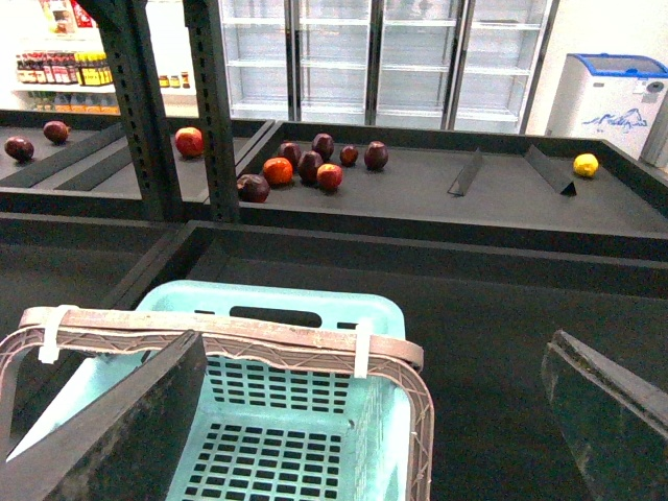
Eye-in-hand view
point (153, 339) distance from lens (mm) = 264
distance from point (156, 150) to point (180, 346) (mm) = 855
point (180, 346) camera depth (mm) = 92
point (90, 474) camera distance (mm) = 61
